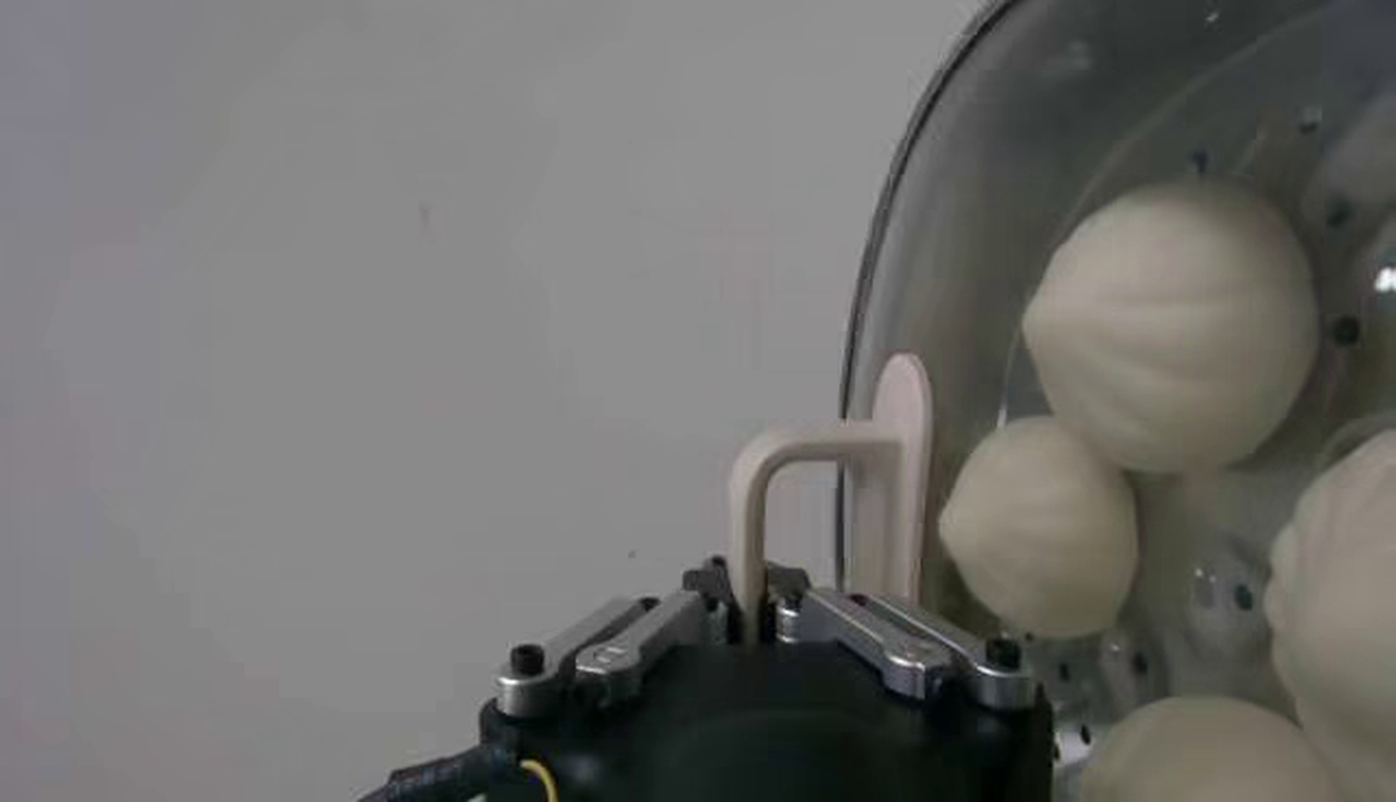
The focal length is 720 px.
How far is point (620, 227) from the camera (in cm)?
47.4
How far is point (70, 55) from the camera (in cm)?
46.0
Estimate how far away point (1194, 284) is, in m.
0.170
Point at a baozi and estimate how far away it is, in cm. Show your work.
Location: (1170, 321)
Edges: (1126, 194), (1227, 463)
Apparent size = √((1227 - 1126)² + (463 - 194)²) = 287 px
Real size ≈ 7.4 cm
Depth = focal length · real size / apparent size = 720 · 7.4 / 287 = 18.6 cm
